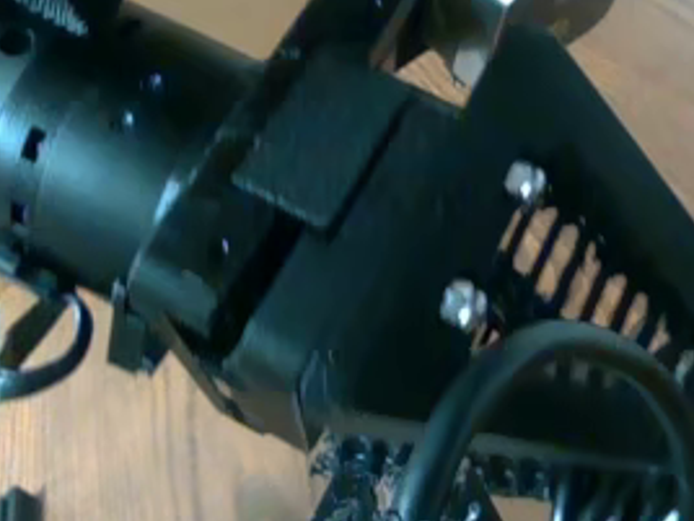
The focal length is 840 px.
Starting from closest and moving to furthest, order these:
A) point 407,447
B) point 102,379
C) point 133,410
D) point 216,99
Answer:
point 407,447
point 216,99
point 133,410
point 102,379

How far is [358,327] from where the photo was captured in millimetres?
110

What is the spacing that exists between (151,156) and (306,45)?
3.3 centimetres

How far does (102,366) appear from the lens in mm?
709

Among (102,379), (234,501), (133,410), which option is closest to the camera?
(234,501)

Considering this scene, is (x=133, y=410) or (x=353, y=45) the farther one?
(x=133, y=410)

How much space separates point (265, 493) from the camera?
0.506 metres

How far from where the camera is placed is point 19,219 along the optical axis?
150 millimetres

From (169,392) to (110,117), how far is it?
20.16 inches

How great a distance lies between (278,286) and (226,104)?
1.70 inches

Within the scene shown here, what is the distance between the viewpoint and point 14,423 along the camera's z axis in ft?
2.401

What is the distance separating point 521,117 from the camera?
0.121 metres

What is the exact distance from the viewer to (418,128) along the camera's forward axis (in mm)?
119

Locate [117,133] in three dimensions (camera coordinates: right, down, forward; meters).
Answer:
(-0.038, -0.021, 0.140)

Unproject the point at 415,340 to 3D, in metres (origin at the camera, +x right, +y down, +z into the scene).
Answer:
(0.009, 0.011, 0.111)

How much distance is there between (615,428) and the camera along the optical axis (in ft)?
0.388

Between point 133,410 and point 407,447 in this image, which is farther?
point 133,410

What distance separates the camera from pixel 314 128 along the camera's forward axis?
0.120 meters

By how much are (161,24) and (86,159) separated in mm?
31

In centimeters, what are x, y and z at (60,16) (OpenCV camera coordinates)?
(-4.9, -4.2, 14.6)
